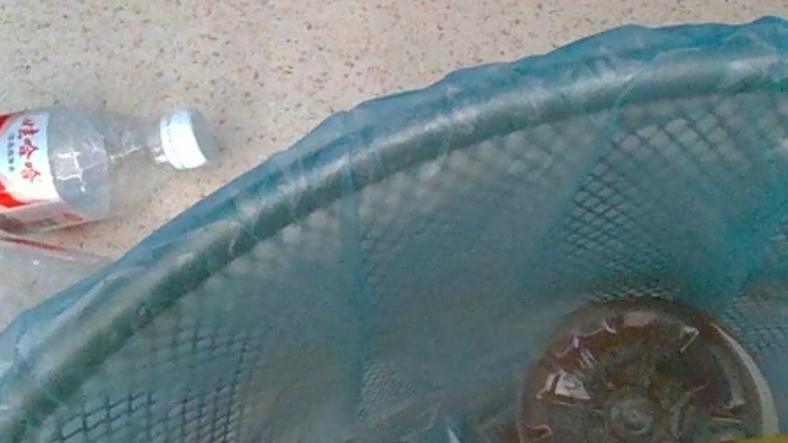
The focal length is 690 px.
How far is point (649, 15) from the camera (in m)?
0.413
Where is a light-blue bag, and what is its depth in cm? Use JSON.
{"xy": [776, 175], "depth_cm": 10.8}
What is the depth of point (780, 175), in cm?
10.8
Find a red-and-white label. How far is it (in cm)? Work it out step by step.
Location: (7, 177)
Edge pixels: (0, 117), (29, 232)
Size in pixels = sqrt((29 - 0)**2 + (232 - 117)**2) = 119 px
Real size ~ 6.3 cm
Distance = focal length * real size / size in pixels = 690 * 6.3 / 119 = 36.5 cm
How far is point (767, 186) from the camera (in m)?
0.111
